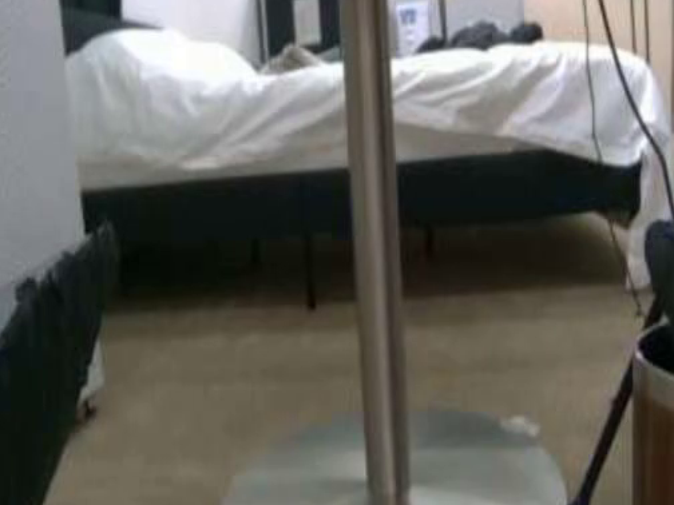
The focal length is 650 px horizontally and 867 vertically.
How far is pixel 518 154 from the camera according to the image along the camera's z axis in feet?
6.079

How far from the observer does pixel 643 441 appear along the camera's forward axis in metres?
0.707

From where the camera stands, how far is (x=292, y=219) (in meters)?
1.967

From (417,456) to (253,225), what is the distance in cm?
100.3

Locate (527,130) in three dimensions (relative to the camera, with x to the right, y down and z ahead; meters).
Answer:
(0.533, -0.258, 1.811)

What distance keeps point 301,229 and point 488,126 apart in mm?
594

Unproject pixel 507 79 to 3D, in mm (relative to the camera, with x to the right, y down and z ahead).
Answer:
(475, -363, 1802)

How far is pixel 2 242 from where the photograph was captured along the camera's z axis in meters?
1.147

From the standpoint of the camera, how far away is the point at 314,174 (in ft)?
6.368

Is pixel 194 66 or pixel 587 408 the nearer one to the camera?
pixel 587 408

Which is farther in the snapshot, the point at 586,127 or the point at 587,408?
the point at 586,127

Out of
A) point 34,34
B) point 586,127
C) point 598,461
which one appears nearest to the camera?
point 598,461

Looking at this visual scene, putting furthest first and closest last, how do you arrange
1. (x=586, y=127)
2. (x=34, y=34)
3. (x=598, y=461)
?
(x=586, y=127)
(x=34, y=34)
(x=598, y=461)

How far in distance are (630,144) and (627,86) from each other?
12.3 centimetres

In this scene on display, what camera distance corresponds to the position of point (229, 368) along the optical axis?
1631 millimetres

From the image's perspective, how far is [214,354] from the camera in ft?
5.637

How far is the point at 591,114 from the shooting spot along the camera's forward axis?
5.824 feet

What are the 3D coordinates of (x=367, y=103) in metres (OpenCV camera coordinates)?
(0.044, -0.165, 0.949)

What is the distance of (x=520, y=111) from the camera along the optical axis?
181.5 centimetres

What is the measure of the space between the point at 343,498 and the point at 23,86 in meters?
0.818

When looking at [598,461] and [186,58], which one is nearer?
[598,461]

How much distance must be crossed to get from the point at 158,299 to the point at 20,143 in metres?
1.093

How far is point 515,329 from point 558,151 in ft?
1.406
